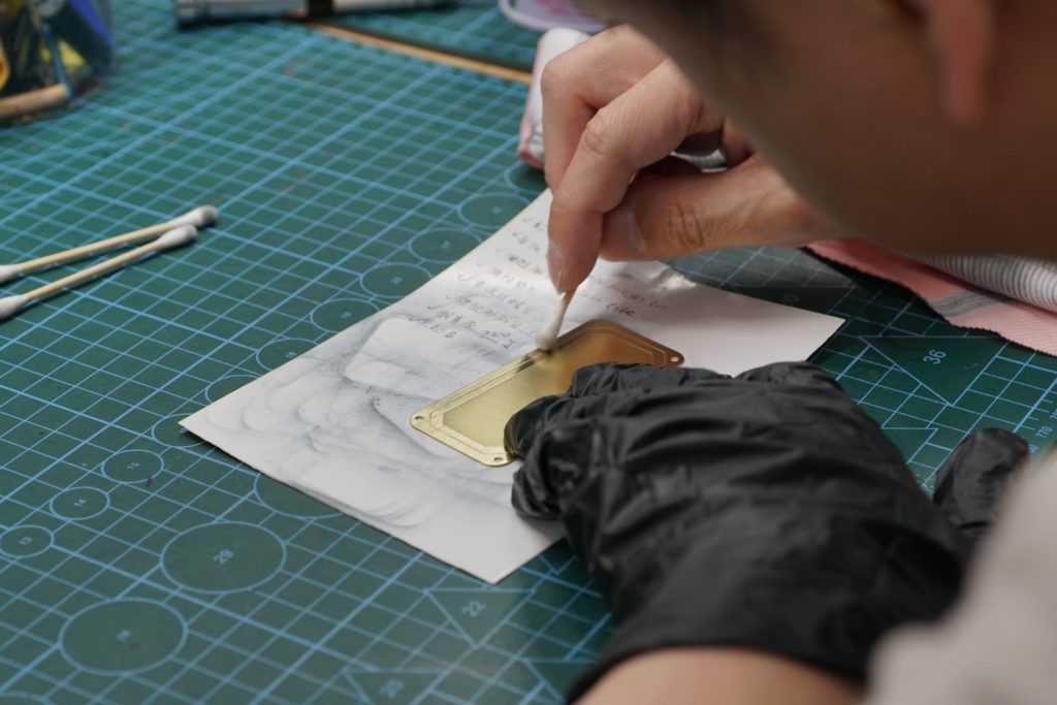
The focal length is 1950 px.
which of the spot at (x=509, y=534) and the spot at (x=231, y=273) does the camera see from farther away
The spot at (x=231, y=273)
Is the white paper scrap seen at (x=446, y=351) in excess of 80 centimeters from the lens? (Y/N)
N
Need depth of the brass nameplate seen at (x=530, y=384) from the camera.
Approx. 50.0 centimeters
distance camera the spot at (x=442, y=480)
Approx. 46.8 centimeters
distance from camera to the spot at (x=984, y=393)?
Approx. 50.0 centimeters
